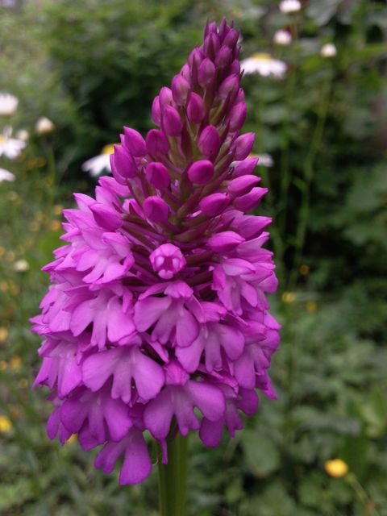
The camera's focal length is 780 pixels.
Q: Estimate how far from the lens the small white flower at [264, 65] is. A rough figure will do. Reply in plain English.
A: The camera is 0.54 m from the small white flower at [264, 65].
